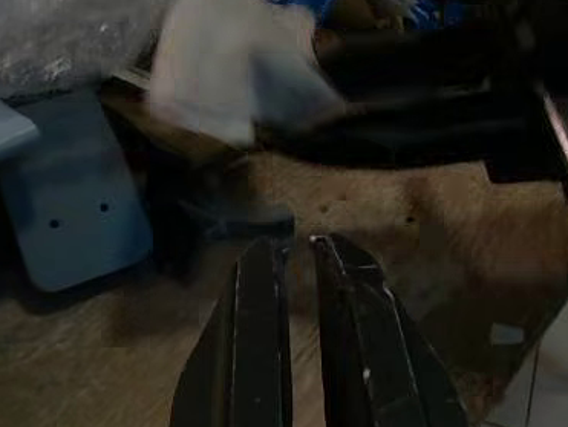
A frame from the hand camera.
From where this photo was taken, how far away is the tissue at <218, 61>, in cm? Leave out the unit. Answer: 17.8
What's the depth to pixel <527, 213>, in cm? Leave out the unit. Answer: 29.5
Compared with pixel <487, 355>, is pixel <216, 196> closer to the camera? Answer: no
what is distance between pixel <216, 196> and the tissue at <218, 61>
Measure in cm. Leave out the unit. Answer: 12.9
